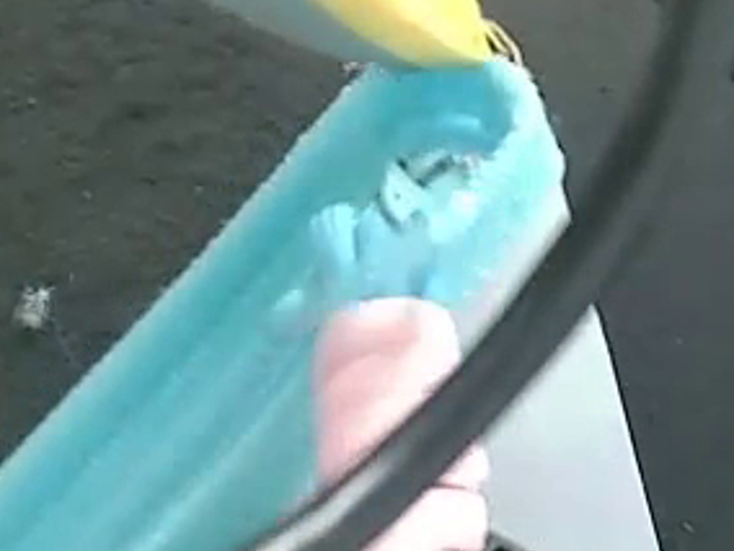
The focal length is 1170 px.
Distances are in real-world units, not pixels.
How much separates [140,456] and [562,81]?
0.404 metres

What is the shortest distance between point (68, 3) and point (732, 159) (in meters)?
0.277

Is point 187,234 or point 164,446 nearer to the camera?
point 164,446

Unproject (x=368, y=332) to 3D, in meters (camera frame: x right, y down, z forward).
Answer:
(0.000, 0.006, 0.122)

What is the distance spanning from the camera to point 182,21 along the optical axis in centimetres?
46.9

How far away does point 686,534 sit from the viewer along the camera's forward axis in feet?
1.204

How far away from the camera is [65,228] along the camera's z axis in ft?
1.270

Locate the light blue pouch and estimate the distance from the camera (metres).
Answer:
[171, 482], 0.133 metres

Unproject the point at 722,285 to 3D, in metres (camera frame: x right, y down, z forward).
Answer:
(0.139, 0.004, 0.447)

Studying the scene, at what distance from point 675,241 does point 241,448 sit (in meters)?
0.353

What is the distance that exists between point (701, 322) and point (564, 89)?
0.422 feet

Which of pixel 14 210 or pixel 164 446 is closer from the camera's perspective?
pixel 164 446

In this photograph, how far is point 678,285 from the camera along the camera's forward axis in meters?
0.441

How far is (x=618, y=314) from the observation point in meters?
0.424

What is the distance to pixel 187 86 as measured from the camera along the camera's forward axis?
44.7cm

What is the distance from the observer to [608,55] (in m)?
0.529

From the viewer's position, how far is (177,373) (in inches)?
5.37
